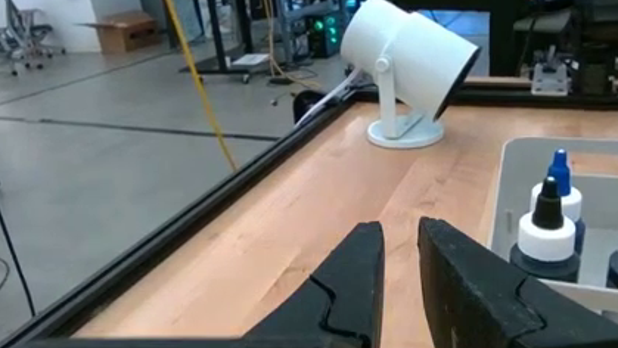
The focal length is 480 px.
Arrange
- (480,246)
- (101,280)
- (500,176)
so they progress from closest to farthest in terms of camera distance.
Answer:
(480,246), (500,176), (101,280)

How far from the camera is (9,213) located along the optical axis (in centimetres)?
243.3

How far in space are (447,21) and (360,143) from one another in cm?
71.8

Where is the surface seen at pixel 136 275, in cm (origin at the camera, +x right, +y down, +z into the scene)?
(-14.5, 8.5, 42.4)

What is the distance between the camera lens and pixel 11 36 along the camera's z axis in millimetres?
5484

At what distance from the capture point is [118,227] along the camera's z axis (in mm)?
2164

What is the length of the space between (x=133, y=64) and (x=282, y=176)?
5148 millimetres

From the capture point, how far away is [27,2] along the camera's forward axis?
18.104 feet

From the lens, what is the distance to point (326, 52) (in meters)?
4.41

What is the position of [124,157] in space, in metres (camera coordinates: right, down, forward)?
(-1.085, -0.105, 2.935)

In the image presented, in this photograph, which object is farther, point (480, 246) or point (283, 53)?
point (283, 53)

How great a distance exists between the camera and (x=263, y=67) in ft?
13.41

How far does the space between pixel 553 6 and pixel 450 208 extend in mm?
757

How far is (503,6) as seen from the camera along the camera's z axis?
1.03 metres

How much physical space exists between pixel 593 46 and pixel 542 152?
37.4 centimetres

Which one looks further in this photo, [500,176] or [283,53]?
[283,53]

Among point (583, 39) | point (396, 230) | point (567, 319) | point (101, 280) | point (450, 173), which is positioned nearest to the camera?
point (567, 319)

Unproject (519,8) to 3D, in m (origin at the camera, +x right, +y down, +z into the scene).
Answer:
(0.468, -0.368, 1.002)

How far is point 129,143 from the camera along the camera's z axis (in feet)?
10.30

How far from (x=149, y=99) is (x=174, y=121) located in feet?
2.46

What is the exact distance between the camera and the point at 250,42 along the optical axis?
4.21 m

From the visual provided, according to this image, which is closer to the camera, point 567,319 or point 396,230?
point 567,319

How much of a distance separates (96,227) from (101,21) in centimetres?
399.2
